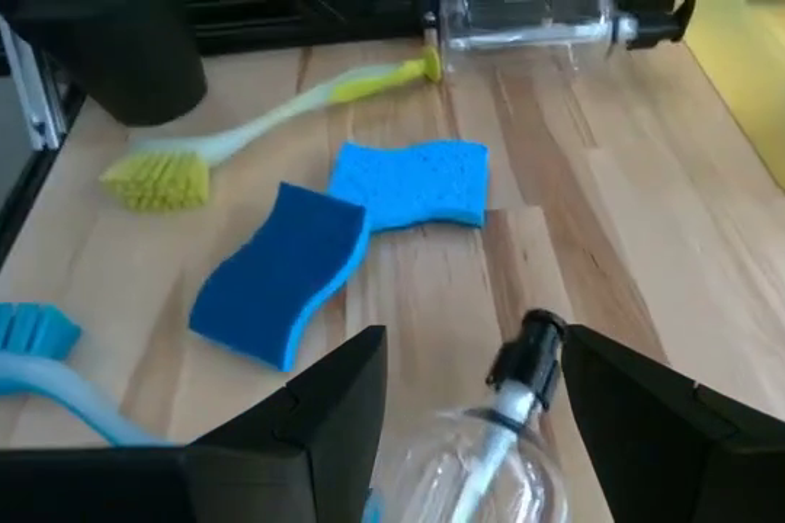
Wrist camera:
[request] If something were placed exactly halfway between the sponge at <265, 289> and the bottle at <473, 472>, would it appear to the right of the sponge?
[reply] yes
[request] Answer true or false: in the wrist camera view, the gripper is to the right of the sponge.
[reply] true
